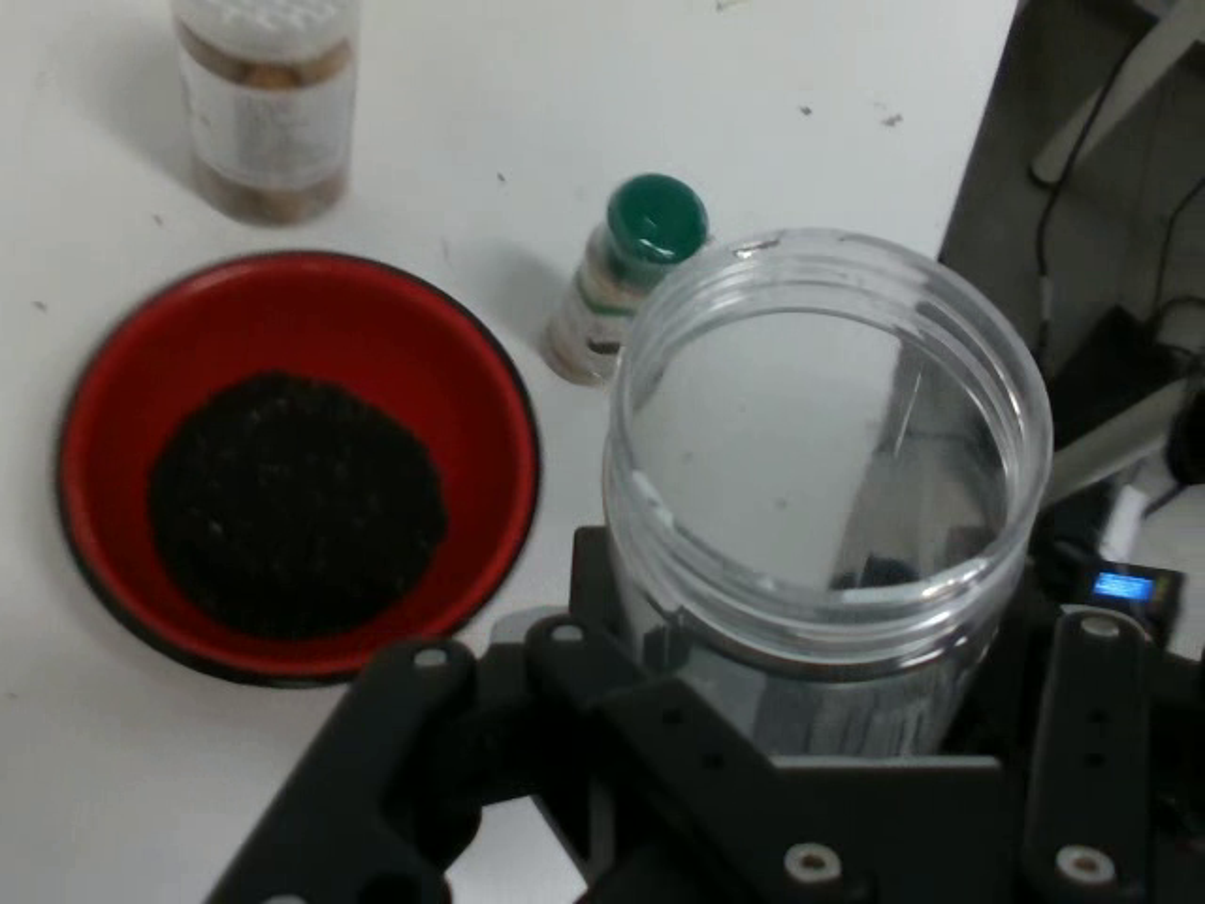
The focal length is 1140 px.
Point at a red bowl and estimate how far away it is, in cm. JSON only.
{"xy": [358, 324], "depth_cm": 42.1}
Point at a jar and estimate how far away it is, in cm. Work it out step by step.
Location: (266, 66)
Opposite edges: (189, 112), (353, 112)
Size in the image = 353 - 189 = 164 px
Physical size ≈ 5.7 cm
Distance = focal length * physical size / size in the image = 1140 * 5.7 / 164 = 39.6 cm
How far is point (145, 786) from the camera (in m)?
0.38
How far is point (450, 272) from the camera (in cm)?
48.1
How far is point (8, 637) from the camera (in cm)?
38.5
